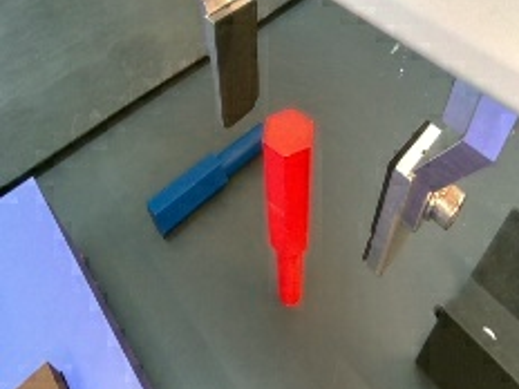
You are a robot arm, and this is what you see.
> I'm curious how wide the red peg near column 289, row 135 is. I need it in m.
0.019m
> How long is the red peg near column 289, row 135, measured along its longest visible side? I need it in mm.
88mm
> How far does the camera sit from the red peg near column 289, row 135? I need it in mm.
144mm
